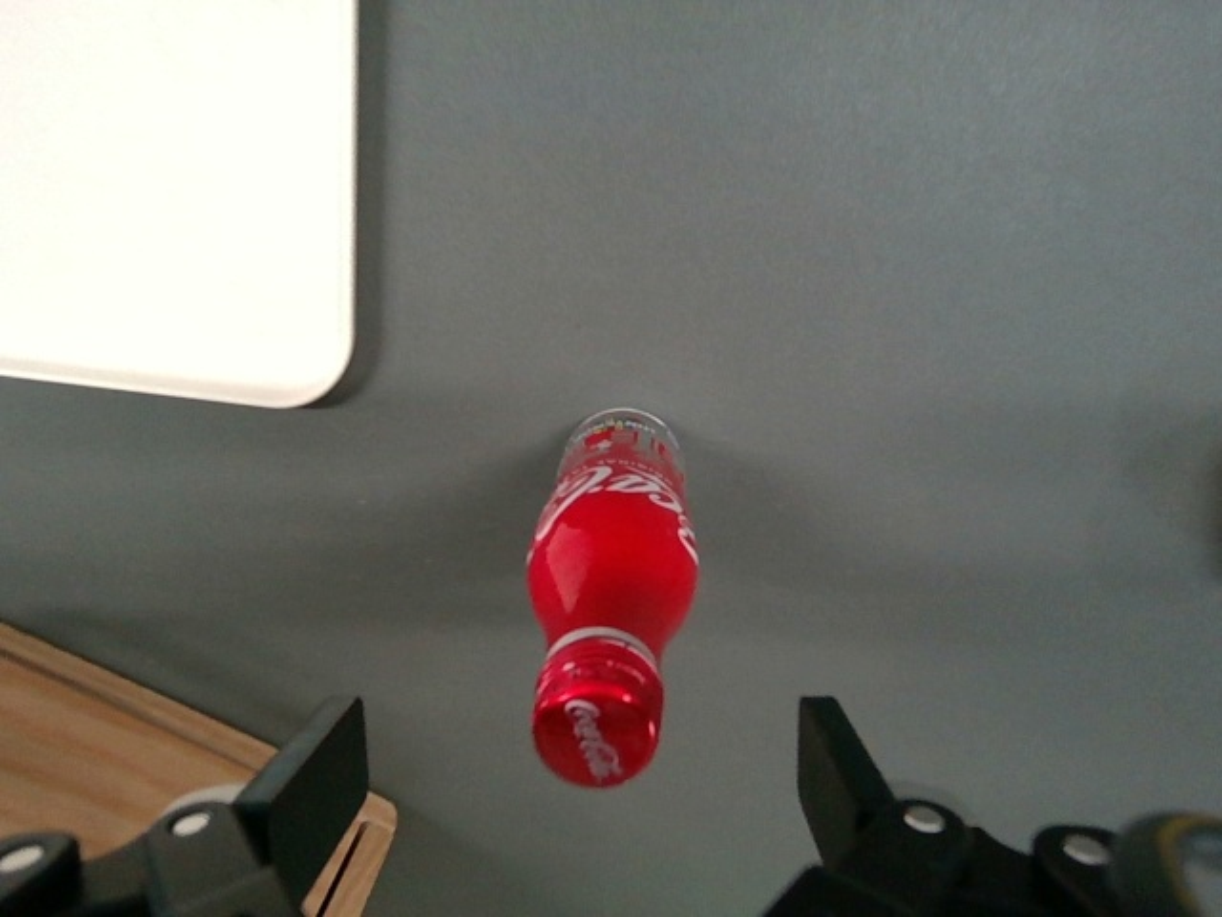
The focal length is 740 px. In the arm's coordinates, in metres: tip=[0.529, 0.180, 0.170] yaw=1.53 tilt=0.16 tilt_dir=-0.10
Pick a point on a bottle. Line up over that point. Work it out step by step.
Bottle: at (613, 562)
Going straight down, the gripper lands at: (573, 712)
Gap right in the image ~ 0.008 m
Gap up in the image ~ 0.014 m
Image right, in the arm's axes = (cos(yaw), sin(yaw)) = (cos(1.53), sin(1.53)) = (0.041, 0.999)
Image up, in the arm's axes = (-sin(yaw), cos(yaw)) = (-0.999, 0.041)
Move = gap right * image right + gap up * image up = 0.008 * (0.041, 0.999) + 0.014 * (-0.999, 0.041) = (-0.014, 0.009) m
Goal = tip + move = (0.529, 0.180) + (-0.014, 0.009) = (0.515, 0.189) m
Distance to move = sqrt((-0.014)**2 + 0.009**2) = 0.017 m
Lined up before the move (within 0.02 m)? 0.017 < 0.02, so yes
